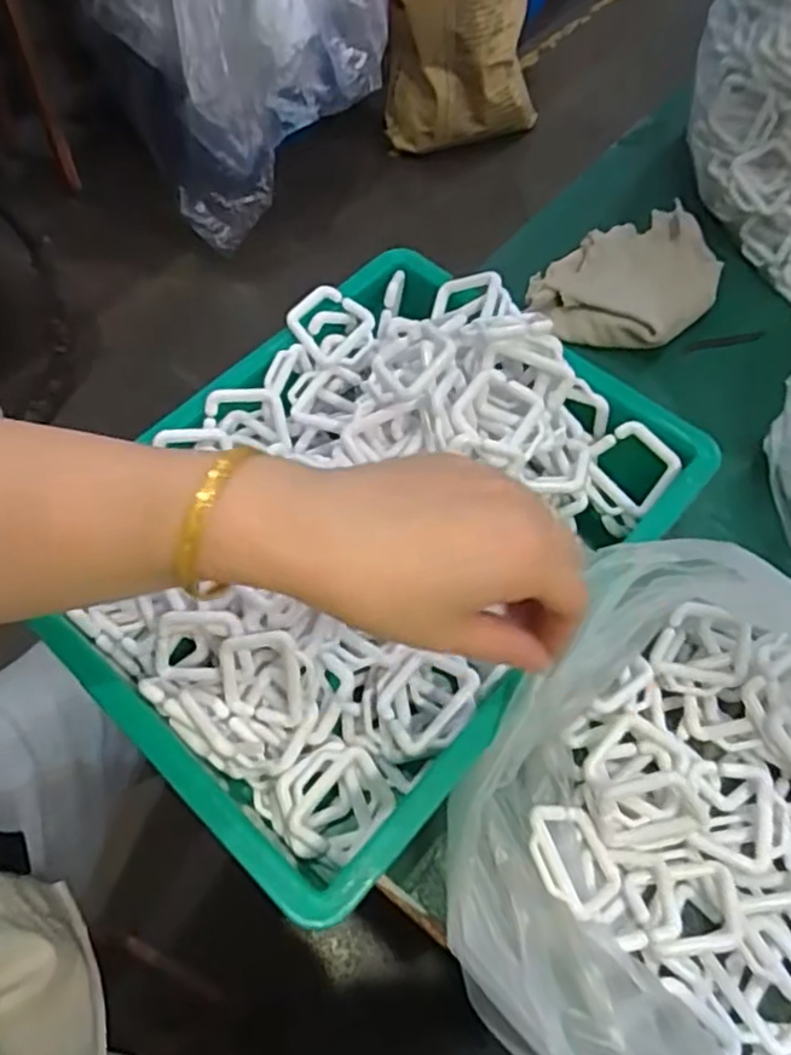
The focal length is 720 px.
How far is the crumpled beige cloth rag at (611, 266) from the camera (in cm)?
60.5
